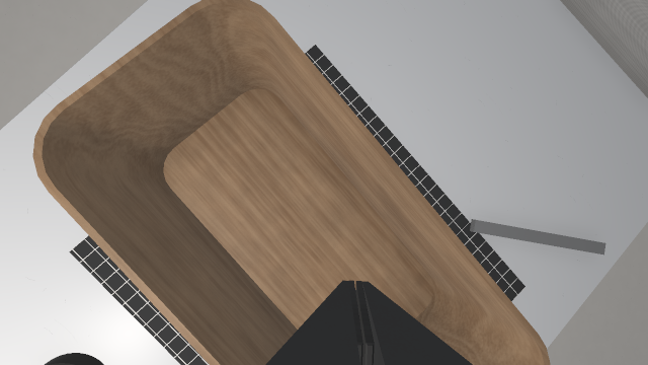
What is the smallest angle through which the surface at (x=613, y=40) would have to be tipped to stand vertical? 0°
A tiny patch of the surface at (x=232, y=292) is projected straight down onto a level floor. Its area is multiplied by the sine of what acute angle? 0°
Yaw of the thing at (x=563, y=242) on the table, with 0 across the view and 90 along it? 10°
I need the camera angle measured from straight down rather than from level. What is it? 7°
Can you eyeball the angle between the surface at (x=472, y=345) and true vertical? 0°
